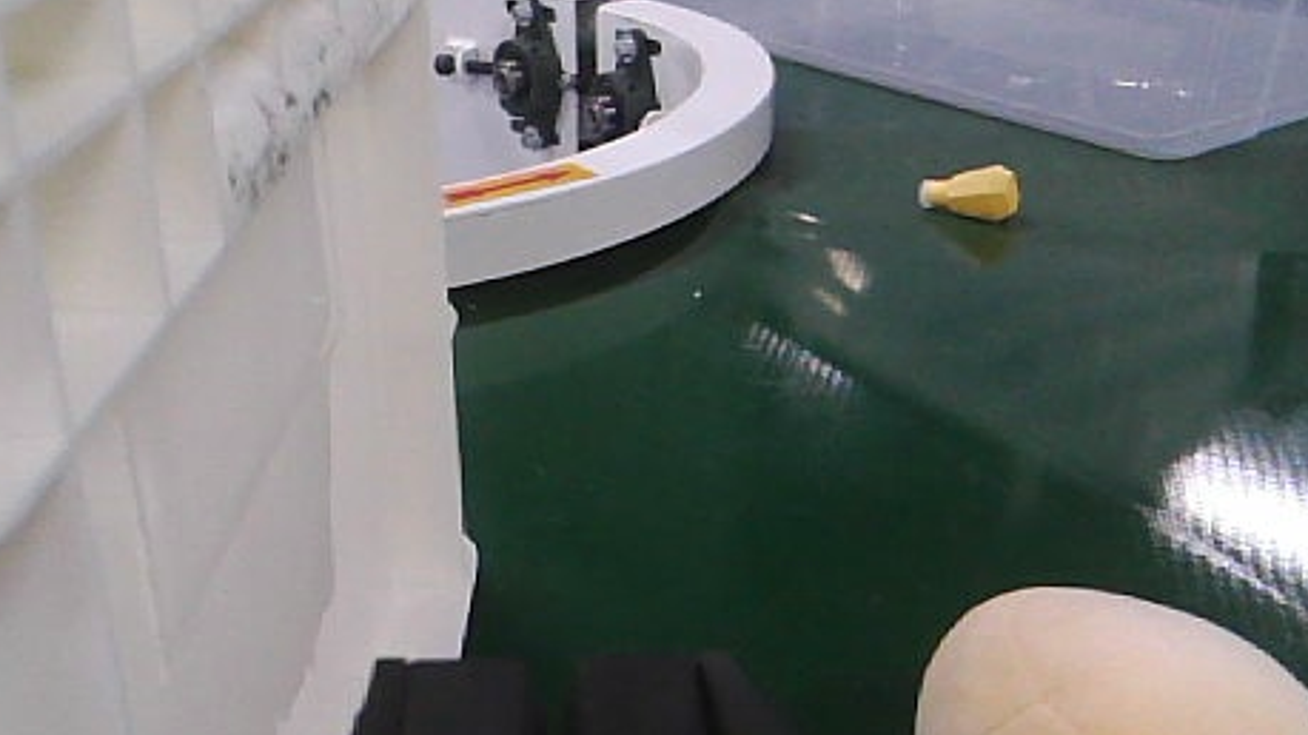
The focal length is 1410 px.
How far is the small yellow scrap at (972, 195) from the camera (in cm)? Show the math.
Physical size ≈ 4.6 cm
Endpoints: (919, 195), (1021, 195)
Apparent size = 1021 - 919 = 102 px
Depth = focal length * physical size / apparent size = 1410 * 4.6 / 102 = 63.6 cm
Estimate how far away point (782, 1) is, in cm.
93.1
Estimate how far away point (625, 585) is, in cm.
40.4
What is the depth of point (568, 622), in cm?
38.8
